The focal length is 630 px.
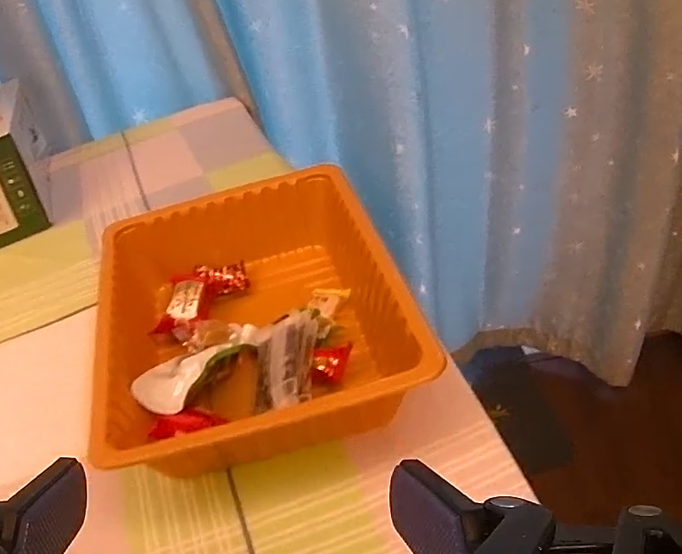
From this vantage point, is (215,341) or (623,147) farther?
(623,147)

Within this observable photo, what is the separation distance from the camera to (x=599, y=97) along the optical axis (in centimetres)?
102.0

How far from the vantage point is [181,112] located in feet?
2.961

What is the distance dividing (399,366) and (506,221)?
86.2 centimetres

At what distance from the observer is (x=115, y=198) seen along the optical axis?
28.26 inches

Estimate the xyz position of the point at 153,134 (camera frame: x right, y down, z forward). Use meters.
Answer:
(-0.258, -0.203, 0.853)

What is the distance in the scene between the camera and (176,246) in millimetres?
556

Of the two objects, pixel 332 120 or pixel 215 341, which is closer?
pixel 215 341

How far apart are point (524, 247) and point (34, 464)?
1047 millimetres

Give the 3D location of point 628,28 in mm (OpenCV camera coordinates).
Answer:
(486, -409, 920)

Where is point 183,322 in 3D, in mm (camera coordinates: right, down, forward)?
(-124, 36, 493)

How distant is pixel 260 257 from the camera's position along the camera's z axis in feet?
1.897

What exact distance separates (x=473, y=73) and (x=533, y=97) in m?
0.120

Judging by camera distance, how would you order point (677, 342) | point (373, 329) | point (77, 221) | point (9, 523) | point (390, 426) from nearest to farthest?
1. point (9, 523)
2. point (390, 426)
3. point (373, 329)
4. point (77, 221)
5. point (677, 342)

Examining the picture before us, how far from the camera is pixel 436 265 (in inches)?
47.91

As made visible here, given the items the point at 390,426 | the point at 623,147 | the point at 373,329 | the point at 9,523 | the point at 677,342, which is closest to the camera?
the point at 9,523

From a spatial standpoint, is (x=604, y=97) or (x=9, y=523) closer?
(x=9, y=523)

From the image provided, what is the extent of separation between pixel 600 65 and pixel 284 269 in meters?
0.741

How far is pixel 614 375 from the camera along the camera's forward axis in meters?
1.333

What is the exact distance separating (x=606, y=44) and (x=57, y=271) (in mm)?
909

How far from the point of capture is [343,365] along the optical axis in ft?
1.457

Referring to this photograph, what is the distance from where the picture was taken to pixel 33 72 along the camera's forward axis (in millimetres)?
820

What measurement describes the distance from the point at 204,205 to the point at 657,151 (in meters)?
0.827
